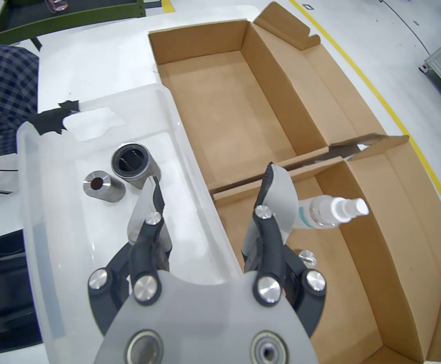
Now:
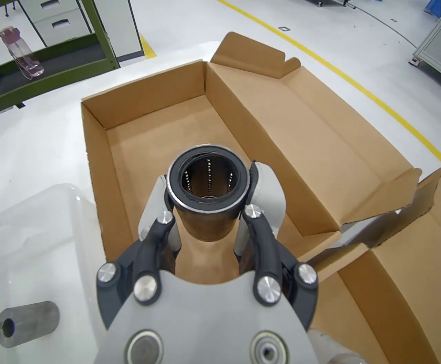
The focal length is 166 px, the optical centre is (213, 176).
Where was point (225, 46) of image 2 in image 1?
[267, 12]
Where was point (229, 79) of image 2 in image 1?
[267, 40]
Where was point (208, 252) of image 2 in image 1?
[237, 161]
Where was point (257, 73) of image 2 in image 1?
[285, 42]
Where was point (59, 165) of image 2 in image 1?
[116, 86]
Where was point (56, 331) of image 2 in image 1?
[121, 201]
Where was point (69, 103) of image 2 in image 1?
[119, 36]
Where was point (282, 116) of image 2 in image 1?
[301, 77]
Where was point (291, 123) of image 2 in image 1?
[307, 83]
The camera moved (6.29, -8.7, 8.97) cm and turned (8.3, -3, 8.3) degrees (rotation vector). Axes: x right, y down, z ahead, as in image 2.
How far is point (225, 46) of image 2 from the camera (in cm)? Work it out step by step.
Match in image 1: (267, 12)
Lens distortion: too large to triangulate
Depth by eye ≈ 26.9 cm
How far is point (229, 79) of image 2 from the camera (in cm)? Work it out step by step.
Match in image 1: (267, 40)
Lens distortion: too large to triangulate
Depth by eye ≈ 26.1 cm
